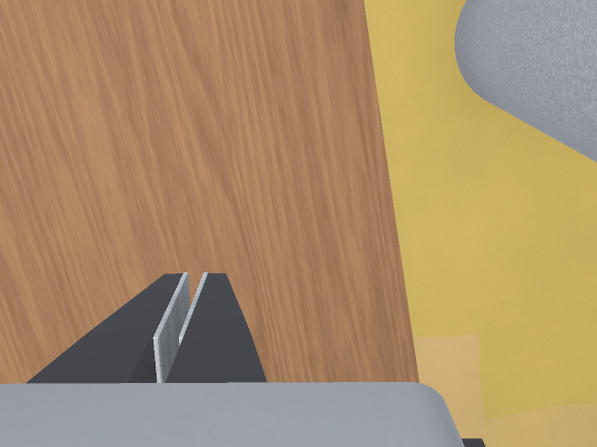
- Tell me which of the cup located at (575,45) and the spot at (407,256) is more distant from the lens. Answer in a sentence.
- Between the cup located at (575,45) and the spot at (407,256), the object deeper in the scene is the spot at (407,256).
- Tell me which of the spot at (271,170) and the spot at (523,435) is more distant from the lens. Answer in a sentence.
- Between the spot at (271,170) and the spot at (523,435), the object deeper in the scene is the spot at (523,435).
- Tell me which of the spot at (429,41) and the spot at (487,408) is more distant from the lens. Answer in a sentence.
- Between the spot at (429,41) and the spot at (487,408), the object deeper in the scene is the spot at (487,408).
